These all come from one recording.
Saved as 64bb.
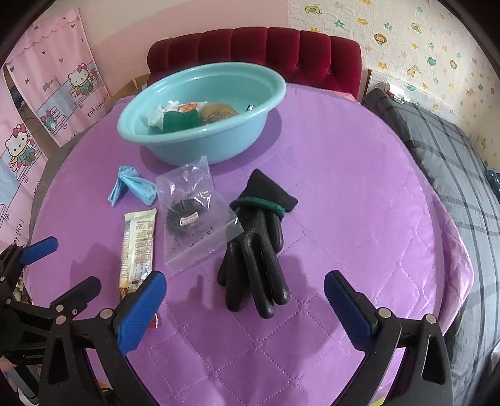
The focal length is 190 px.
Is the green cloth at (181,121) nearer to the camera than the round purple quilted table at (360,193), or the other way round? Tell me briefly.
Closer: the round purple quilted table
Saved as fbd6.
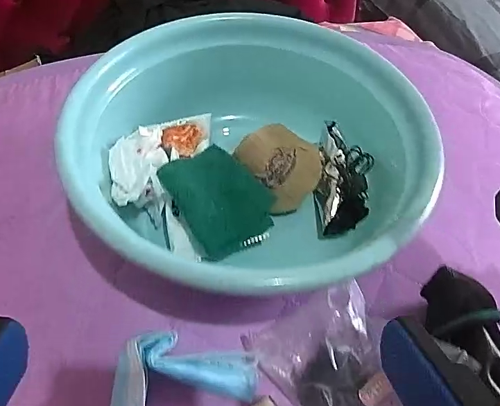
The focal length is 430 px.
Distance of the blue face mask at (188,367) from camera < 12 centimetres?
Nope.
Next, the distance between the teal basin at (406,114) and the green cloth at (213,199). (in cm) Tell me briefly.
Estimated: 16.0 centimetres.
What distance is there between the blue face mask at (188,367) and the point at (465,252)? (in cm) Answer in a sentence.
It's about 24.5 centimetres.
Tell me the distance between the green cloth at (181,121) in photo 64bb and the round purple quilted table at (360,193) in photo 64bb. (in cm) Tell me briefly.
Estimated: 29.8 centimetres.
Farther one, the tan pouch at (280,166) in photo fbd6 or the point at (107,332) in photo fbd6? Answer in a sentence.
The farther one is the tan pouch at (280,166) in photo fbd6.
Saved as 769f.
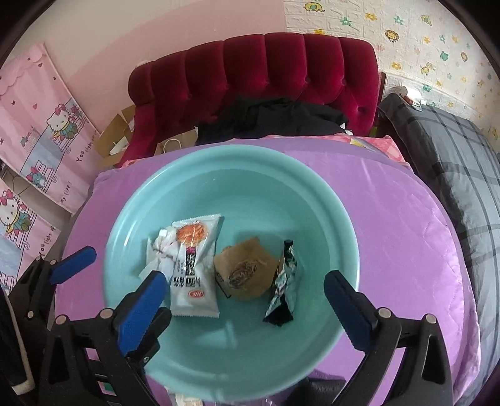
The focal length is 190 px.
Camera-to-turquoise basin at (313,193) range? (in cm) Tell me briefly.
Roughly 18.5 centimetres.
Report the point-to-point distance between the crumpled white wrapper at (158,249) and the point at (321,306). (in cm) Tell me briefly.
Roughly 19.7 centimetres in a straight line.
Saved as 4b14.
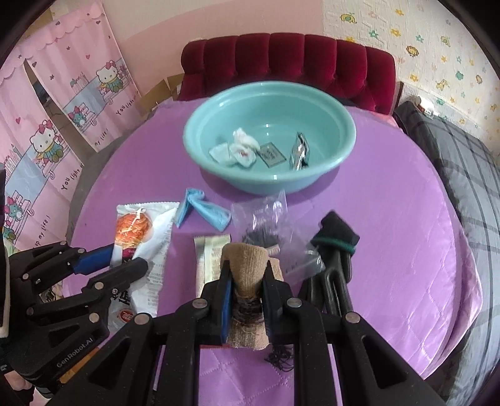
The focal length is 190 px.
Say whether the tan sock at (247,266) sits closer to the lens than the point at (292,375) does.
Yep.
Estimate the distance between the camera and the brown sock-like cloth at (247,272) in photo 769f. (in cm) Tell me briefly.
Estimated at 20.4 centimetres.
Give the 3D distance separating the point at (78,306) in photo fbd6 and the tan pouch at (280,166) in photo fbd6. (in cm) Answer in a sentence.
The distance is about 18.2 centimetres.
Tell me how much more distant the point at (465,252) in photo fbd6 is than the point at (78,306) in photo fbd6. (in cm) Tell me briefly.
Looks like 4.7 centimetres.
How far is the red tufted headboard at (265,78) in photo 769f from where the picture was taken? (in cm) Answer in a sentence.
The camera is 67.7 centimetres from the red tufted headboard at (265,78) in photo 769f.
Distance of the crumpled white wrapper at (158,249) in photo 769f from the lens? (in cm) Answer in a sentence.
It's roughly 22.3 centimetres from the lens.
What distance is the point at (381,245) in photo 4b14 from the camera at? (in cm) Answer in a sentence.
It's roughly 23.0 centimetres from the lens.
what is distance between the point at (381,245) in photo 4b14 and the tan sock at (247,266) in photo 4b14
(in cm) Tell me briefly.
23.9 centimetres
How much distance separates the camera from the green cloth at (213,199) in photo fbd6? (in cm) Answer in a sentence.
It's 30.1 centimetres away.
